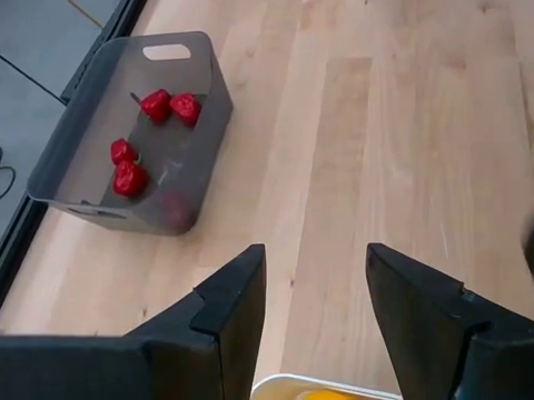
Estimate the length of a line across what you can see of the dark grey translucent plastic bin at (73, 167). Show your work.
True size ≈ 15.5 cm
Opposite edges: (71, 97), (217, 155)
Size in the image = √((217 - 71)² + (155 - 97)²) = 157 px
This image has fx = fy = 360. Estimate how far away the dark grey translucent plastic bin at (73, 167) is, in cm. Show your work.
Distance = focal length · true size / size in the image = 360 · 15.5 / 157 = 35.5 cm
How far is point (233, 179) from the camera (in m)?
0.365
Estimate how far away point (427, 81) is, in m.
0.360
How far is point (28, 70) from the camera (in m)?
2.142
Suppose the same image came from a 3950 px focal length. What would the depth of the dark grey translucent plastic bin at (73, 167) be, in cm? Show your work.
Distance = focal length · true size / size in the image = 3950 · 15.5 / 157 = 390.0 cm
